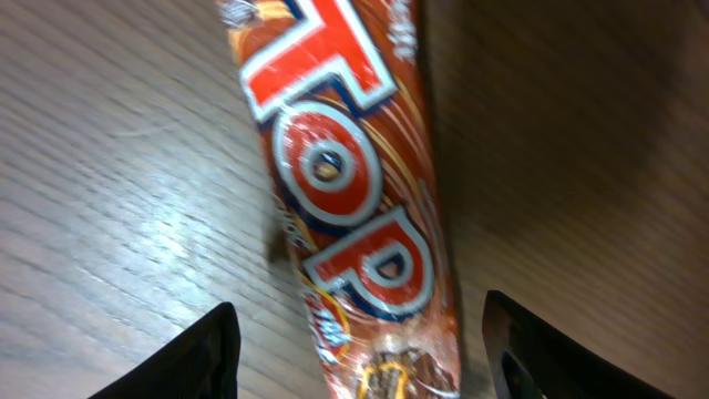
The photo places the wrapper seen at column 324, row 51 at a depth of 3.1 in.
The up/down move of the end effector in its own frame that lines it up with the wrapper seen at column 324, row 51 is 2.7 in up.
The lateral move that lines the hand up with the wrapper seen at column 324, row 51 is 0.2 in to the left.
